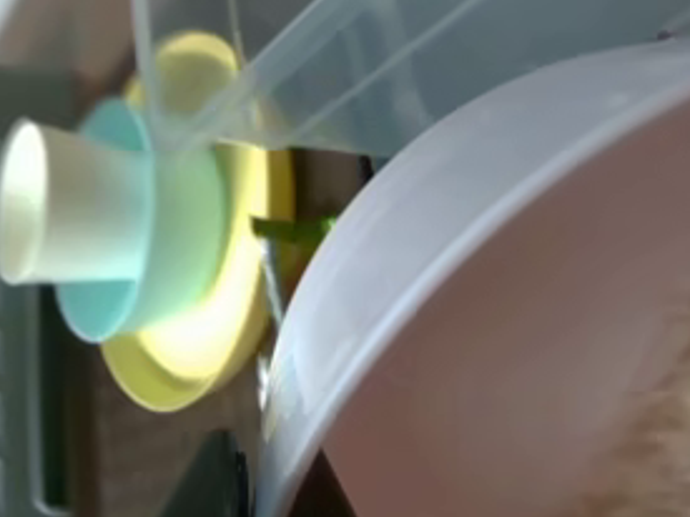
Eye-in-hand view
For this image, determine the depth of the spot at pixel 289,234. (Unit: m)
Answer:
0.313 metres
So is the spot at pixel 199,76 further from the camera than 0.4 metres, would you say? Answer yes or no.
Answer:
no
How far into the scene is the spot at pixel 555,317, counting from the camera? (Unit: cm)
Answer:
14.1 centimetres
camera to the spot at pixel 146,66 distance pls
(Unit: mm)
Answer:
238 millimetres
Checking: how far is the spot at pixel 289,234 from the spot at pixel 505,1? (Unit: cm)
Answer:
14.7 centimetres
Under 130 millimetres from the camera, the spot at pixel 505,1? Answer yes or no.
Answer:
no
